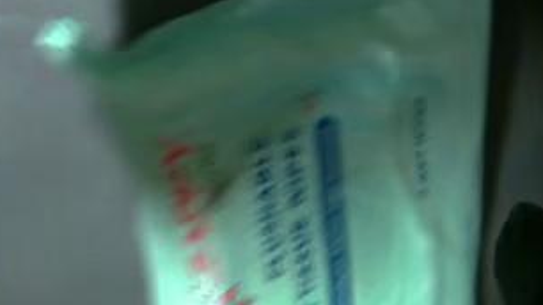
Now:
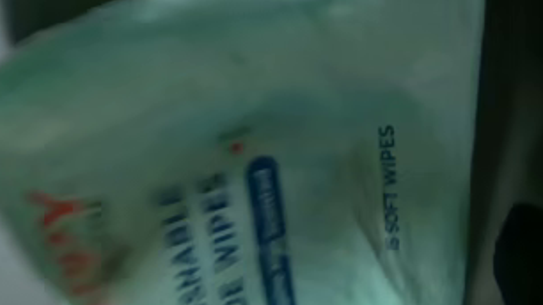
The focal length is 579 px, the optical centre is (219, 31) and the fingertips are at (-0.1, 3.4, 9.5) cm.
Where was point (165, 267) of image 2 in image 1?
[251, 201]
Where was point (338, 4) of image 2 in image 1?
[386, 5]
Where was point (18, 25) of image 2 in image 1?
[134, 19]
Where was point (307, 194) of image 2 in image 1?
[360, 148]
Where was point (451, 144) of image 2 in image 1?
[467, 115]
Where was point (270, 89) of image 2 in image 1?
[336, 67]
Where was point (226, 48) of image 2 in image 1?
[305, 35]
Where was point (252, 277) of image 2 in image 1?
[316, 214]
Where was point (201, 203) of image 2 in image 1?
[282, 150]
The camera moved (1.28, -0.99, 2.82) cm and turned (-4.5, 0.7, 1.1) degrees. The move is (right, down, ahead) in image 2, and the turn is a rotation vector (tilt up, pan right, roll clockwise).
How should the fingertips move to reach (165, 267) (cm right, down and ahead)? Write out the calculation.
Match in image 1: (251, 201)
Lens distortion: small
Without the rotation = (251, 201) rotated by (4.5, -0.7, -1.1) degrees = (246, 152)
Shift in y = 152 - 267 = -115 px
Pixels from centre = 152 - 31 = 121 px
Depth = (focal length * move down - pixels from centre * move ahead) / shift = (579 * (-0.99) - 121 * 2.82) / (-115) = (-573.21 - 341.22) / (-115) = -914.43 / (-115) = 8.0 cm
Right of the camera = (x - centre x) * depth / focal length = (165 - 219) * 8.0 / 579 = -0.7 cm
Down from the camera = (y - centre y) * depth / focal length = (267 - 31) * 8.0 / 579 = 3.3 cm
From the fingertips = (right, down, depth) - fingertips = (-0.7, 3.3, 8.0) - (-0.1, 3.4, 9.5) = (-0.6, -0.1, -1.5) cm
Would closing now pinch that exact spot? yes
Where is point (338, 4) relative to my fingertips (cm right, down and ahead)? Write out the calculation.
Match in image 1: (386, 5)
Lens distortion: small
Without the rotation = (386, 5) rotated by (4.5, -0.7, -1.1) degrees = (379, -44)
Shift in y = -44 - 4 = -48 px
Pixels from centre = -44 - 31 = -75 px
Depth = (focal length * move down - pixels from centre * move ahead) / shift = (579 * (-0.99) - (-75) * 2.82) / (-48) = (-573.21 - (-211.5)) / (-48) = -361.71 / (-48) = 7.5 cm
Right of the camera = (x - centre x) * depth / focal length = (338 - 219) * 7.5 / 579 = 1.5 cm
Down from the camera = (y - centre y) * depth / focal length = (4 - 31) * 7.5 / 579 = -0.3 cm
From the fingertips = (right, down, depth) - fingertips = (1.5, -0.3, 7.5) - (-0.1, 3.4, 9.5) = (1.6, -3.7, -2.0) cm
Would closing now pinch that exact spot? no
